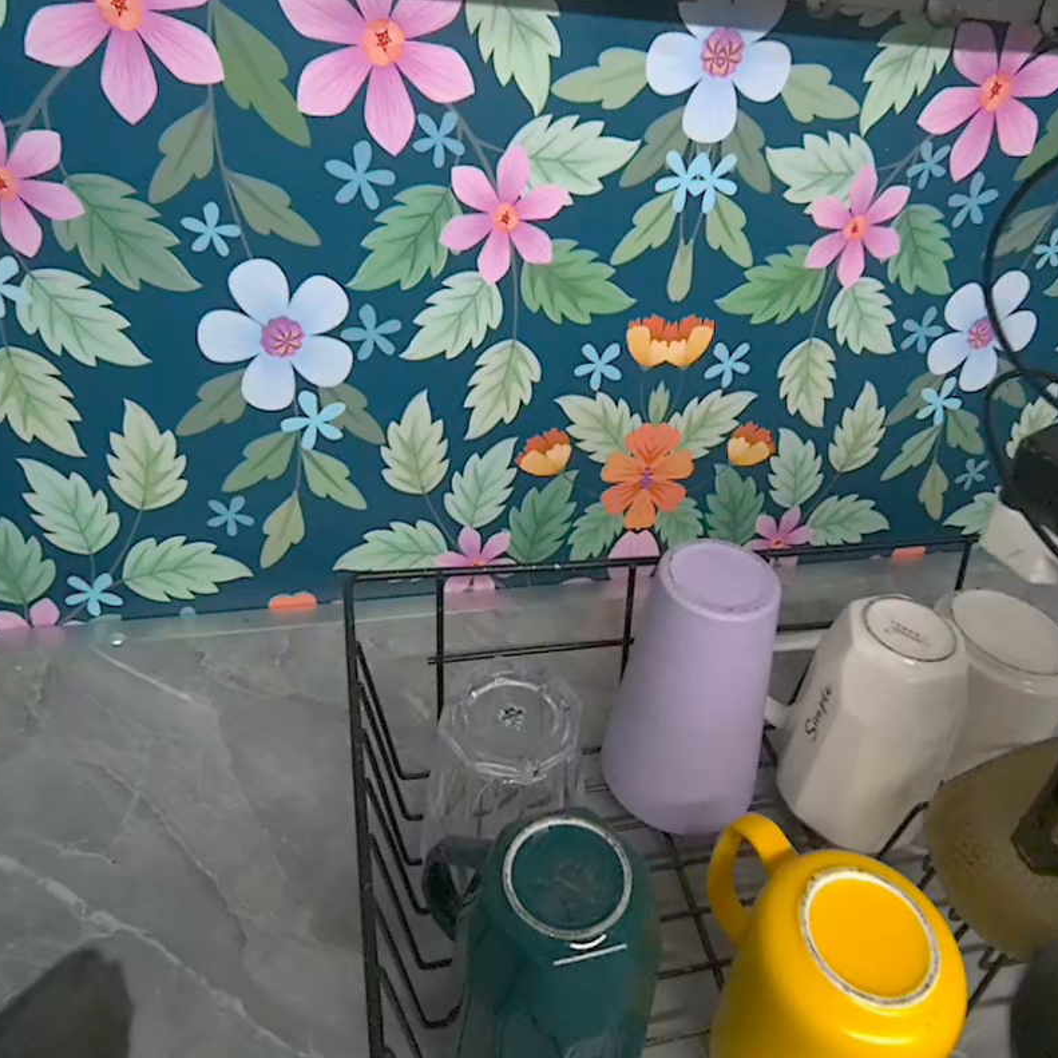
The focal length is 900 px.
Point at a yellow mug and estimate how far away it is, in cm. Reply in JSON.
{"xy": [841, 1001], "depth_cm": 31.3}
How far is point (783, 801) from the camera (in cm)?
52.7
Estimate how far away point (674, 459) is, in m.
0.649
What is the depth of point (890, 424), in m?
0.688
